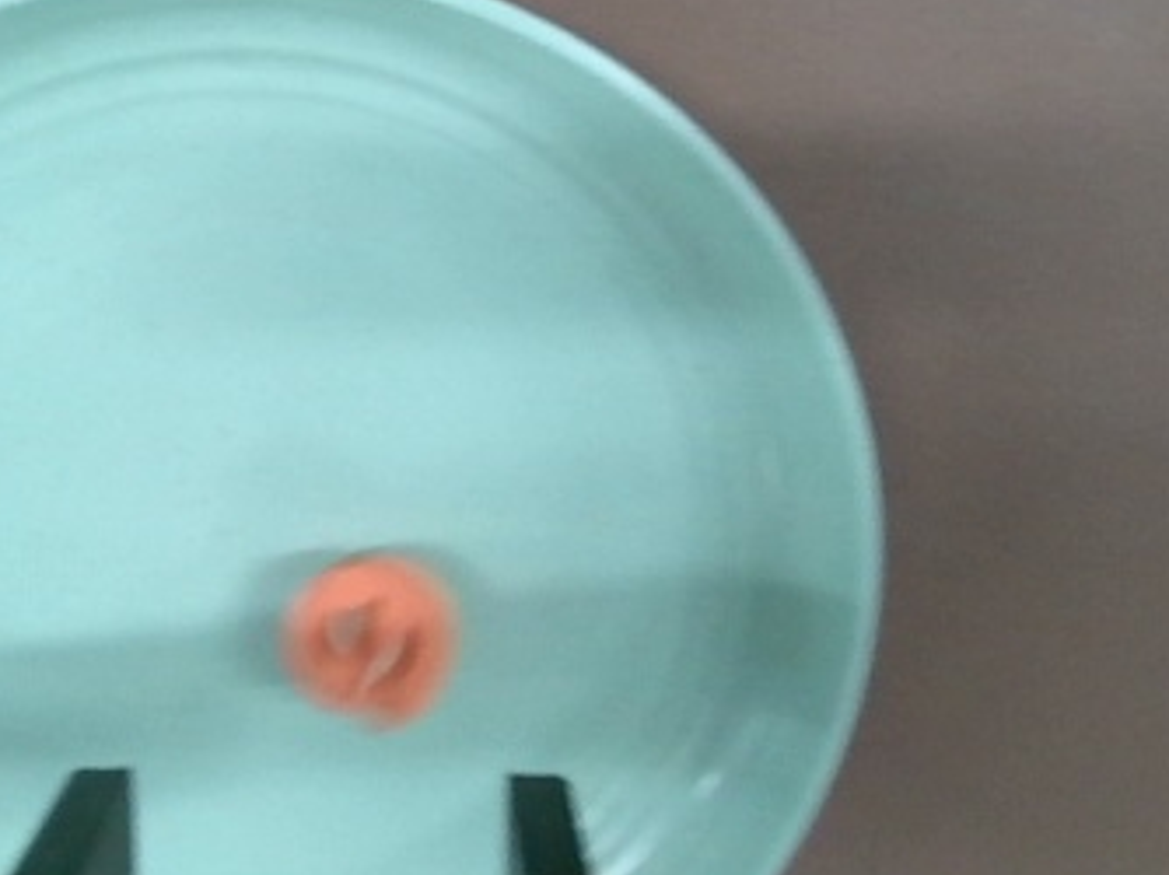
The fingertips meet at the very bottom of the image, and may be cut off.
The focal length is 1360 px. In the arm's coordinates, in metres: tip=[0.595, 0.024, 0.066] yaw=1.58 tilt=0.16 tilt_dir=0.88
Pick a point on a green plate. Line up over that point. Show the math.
Green plate: pixel (169, 281)
Where the gripper would land: (299, 639)
Error right in the image ≈ -0.018 m
Error up in the image ≈ 0.060 m
Image right, in the arm's axes = (cos(yaw), sin(yaw)) = (cos(1.58), sin(1.58)) = (-0.009, 1.000)
Image up, in the arm's axes = (-sin(yaw), cos(yaw)) = (-1.000, -0.009)
Move = error right × image right + error up × image up = -0.018 × (-0.009, 1.000) + 0.060 × (-1.000, -0.009) = (-0.060, -0.019) m
Target = tip + move = (0.595, 0.024) + (-0.060, -0.019) = (0.535, 0.005) m
Distance to move = √((-0.060)² + (-0.019)²) = 0.063 m
Already lined up (within 0.02 m)? 0.063 ≥ 0.02, so no
